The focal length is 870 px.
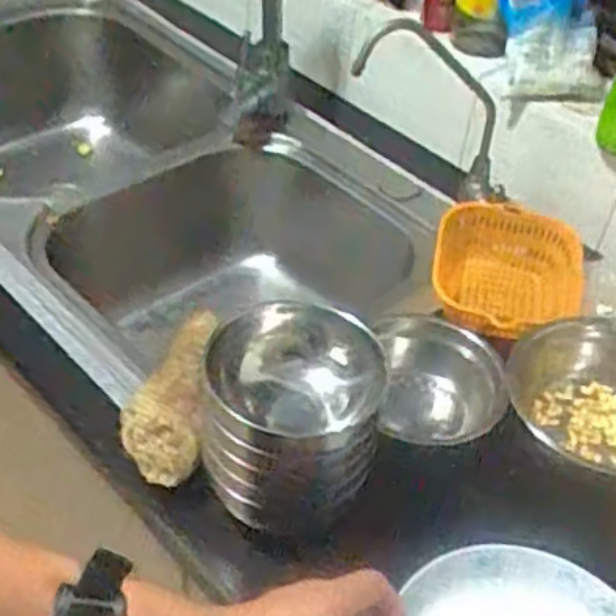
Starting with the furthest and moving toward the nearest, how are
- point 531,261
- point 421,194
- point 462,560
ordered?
point 421,194, point 531,261, point 462,560

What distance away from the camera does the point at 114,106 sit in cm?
134.2

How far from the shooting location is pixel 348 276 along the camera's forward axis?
1127 millimetres

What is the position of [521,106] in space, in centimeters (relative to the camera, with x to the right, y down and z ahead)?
(22.2, -20.9, 91.1)

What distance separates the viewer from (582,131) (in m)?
0.913

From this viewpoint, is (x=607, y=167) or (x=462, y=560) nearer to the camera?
(x=462, y=560)

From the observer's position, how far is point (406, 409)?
78.8 centimetres

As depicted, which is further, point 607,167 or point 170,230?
point 170,230

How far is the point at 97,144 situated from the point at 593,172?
78.2 cm

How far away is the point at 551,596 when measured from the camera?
0.628m

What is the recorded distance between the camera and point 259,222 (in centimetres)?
122.0

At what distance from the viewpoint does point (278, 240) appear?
3.934 ft

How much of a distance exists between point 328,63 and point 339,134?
8.8 centimetres

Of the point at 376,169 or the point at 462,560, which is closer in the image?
the point at 462,560

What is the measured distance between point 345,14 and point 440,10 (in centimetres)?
12.7

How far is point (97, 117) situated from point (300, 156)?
1.411ft

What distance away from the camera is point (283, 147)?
1107 mm

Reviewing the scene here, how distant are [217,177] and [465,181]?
0.404 m

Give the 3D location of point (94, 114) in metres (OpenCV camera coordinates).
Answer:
(-0.332, -0.300, 1.368)

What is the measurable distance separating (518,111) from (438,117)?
0.411ft

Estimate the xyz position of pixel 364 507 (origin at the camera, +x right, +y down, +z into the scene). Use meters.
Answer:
(0.042, 0.150, 0.653)

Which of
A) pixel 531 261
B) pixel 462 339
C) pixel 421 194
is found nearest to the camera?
pixel 462 339

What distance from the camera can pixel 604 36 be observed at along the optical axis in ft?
3.206
